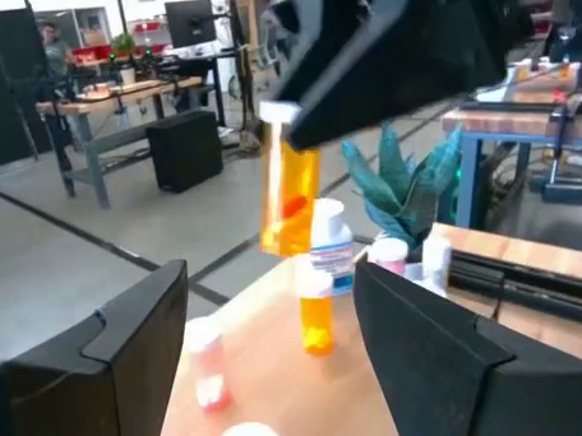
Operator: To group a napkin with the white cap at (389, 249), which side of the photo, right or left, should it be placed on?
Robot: Right.
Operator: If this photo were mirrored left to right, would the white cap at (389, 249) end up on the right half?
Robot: No.
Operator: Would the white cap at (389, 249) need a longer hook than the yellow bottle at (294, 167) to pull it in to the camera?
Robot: Yes.
